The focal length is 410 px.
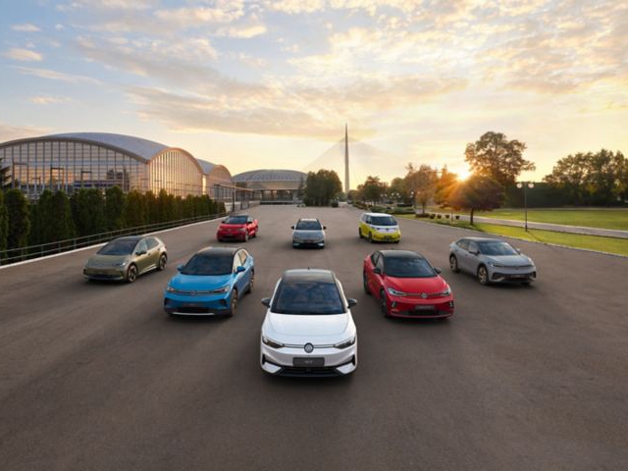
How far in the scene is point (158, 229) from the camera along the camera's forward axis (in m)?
38.3

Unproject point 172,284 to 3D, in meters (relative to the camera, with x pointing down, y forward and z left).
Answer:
(1.28, 10.56, 3.71)

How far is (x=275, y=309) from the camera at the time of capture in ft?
26.0

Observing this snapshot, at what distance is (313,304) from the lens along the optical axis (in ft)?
26.2

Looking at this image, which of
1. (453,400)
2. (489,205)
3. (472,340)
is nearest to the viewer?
(453,400)

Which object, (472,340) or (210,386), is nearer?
(210,386)

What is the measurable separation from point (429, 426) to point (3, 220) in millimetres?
22562

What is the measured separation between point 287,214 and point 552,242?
45529 millimetres

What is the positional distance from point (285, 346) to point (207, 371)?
1.65 meters

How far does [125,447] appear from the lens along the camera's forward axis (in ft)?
16.4

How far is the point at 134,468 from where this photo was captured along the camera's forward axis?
15.2 ft

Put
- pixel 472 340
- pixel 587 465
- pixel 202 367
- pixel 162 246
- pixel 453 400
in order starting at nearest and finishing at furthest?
pixel 587 465, pixel 453 400, pixel 202 367, pixel 472 340, pixel 162 246

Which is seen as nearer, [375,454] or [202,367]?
[375,454]

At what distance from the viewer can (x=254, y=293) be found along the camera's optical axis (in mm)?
13222

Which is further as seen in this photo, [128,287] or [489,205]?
[489,205]

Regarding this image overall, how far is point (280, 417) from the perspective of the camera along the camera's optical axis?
5.75 meters

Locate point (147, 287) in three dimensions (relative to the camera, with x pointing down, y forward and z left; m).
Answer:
(1.80, 14.06, 5.80)

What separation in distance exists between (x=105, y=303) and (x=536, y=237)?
99.7ft

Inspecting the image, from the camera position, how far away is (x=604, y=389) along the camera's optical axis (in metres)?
6.84

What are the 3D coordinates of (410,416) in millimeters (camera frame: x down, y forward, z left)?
(2601, 5844, -1386)

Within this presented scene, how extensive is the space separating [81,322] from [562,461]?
1023cm

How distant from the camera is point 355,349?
696 cm

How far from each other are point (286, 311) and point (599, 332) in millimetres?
7649
